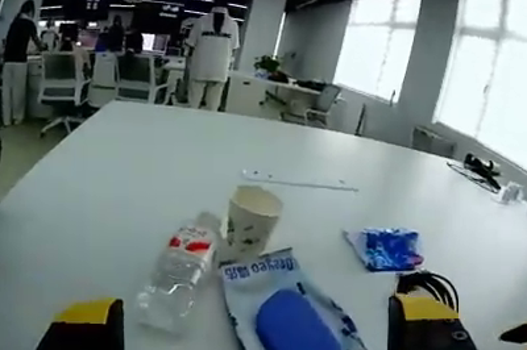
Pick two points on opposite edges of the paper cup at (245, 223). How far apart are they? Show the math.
Real size ≈ 5.6 cm
Endpoints: (226, 221), (272, 228)
Size in pixels = sqrt((272 - 226)^2 + (228 - 221)^2) = 47 px
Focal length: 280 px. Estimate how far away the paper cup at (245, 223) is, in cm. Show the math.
Distance from the camera = focal length * real size / size in pixels = 280 * 5.6 / 47 = 33.4 cm
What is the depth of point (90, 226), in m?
0.332
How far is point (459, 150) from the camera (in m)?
2.231
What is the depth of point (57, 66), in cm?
204.1
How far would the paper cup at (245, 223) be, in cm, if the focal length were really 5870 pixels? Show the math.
Distance from the camera = focal length * real size / size in pixels = 5870 * 5.6 / 47 = 699.4 cm
